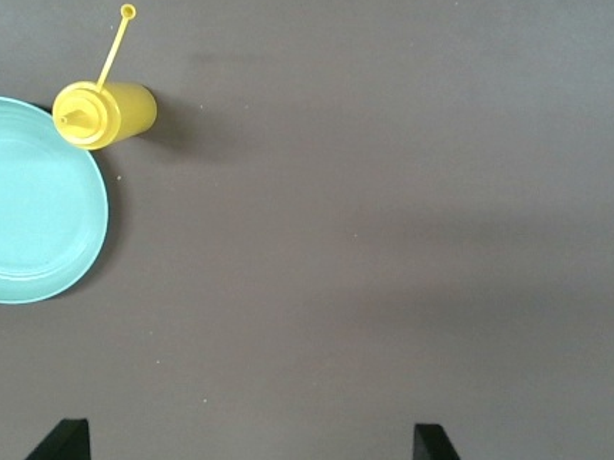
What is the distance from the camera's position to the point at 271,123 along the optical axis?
1.736 feet

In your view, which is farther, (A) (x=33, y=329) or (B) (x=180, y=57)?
(A) (x=33, y=329)

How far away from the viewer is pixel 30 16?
493 mm

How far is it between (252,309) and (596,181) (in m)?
0.38

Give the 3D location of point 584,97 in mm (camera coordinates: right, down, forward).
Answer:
(273, -130, 547)

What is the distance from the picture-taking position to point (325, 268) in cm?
56.9

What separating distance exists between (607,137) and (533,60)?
11.2 centimetres

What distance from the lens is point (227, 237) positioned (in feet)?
1.82

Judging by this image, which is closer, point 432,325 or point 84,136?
point 84,136

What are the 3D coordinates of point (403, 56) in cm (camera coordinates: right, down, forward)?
(9.1, -16.4, 52.4)

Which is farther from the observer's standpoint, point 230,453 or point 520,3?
point 230,453

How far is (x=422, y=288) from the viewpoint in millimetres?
582

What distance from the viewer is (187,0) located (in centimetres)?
49.9

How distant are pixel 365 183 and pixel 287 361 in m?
0.21

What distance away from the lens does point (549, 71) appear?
0.54m

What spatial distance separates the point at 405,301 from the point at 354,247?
82 mm

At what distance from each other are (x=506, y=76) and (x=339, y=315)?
0.951 ft

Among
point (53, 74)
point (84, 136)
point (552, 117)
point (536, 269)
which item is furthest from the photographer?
point (536, 269)

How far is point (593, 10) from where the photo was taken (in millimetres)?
528

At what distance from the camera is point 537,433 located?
2.079ft

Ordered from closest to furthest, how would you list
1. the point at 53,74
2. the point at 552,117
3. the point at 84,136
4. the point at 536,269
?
the point at 84,136 → the point at 53,74 → the point at 552,117 → the point at 536,269

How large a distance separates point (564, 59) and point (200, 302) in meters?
0.43

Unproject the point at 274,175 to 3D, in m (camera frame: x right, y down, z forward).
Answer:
(-0.032, -0.053, 0.541)
